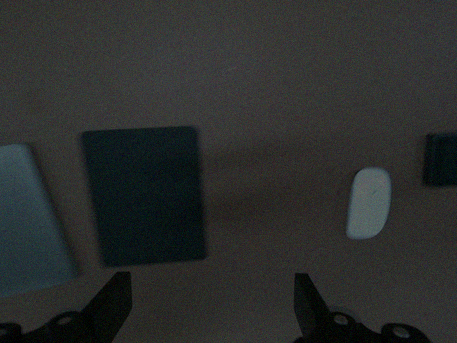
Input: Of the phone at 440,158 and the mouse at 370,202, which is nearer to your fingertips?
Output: The mouse
